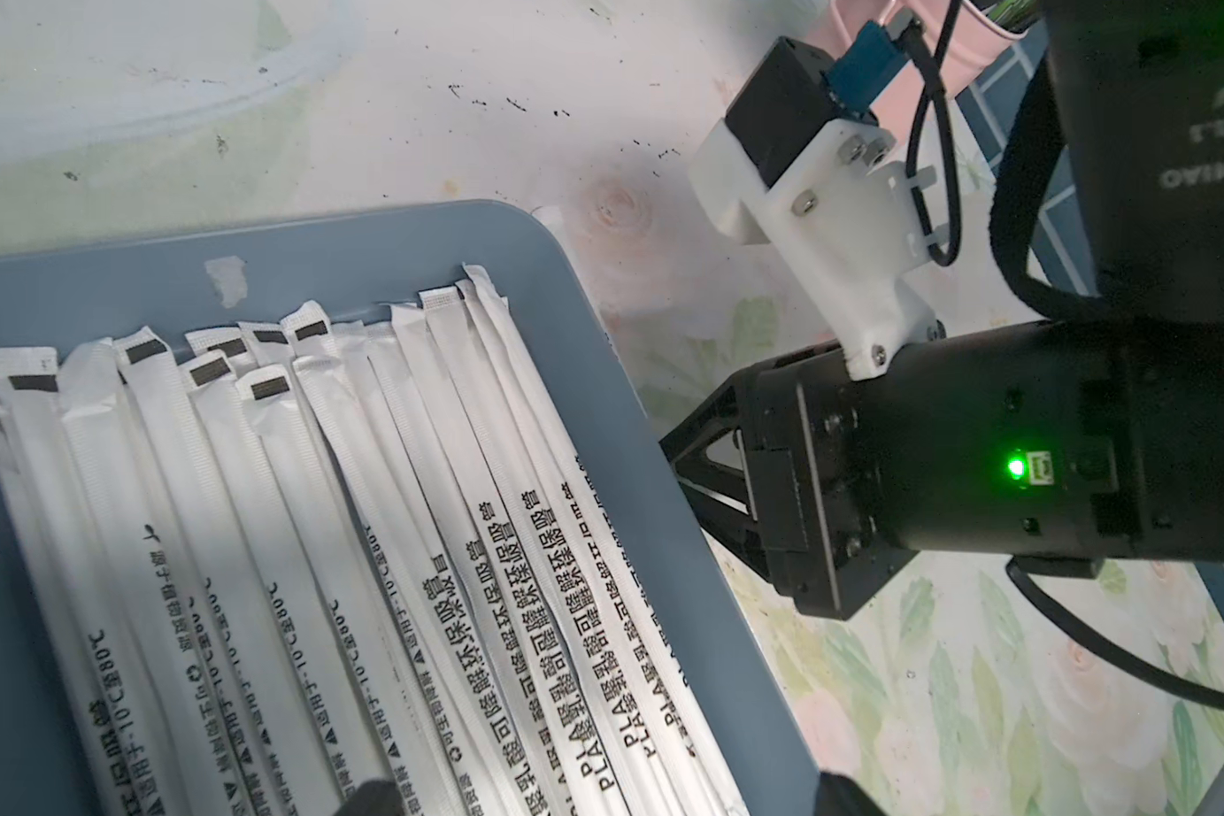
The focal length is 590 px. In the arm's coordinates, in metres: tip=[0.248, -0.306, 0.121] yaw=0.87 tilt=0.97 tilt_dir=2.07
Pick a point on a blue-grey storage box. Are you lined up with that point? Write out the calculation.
Blue-grey storage box: pixel (58, 298)
Spot straight below the gripper: (443, 757)
Error right in the picture ≈ -0.116 m
Error up in the picture ≈ 0.105 m
Picture right, in the arm's axes = (cos(yaw), sin(yaw)) = (cos(0.87), sin(0.87)) = (0.645, 0.764)
Picture up, in the arm's axes = (-sin(yaw), cos(yaw)) = (-0.764, 0.645)
Move = error right × picture right + error up × picture up = -0.116 × (0.645, 0.764) + 0.105 × (-0.764, 0.645) = (-0.155, -0.021) m
New position = tip + move = (0.248, -0.306) + (-0.155, -0.021) = (0.093, -0.327) m
Distance to move = √((-0.155)² + (-0.021)²) = 0.156 m
Lined up (within 0.02 m)? 0.156 ≥ 0.02, so no
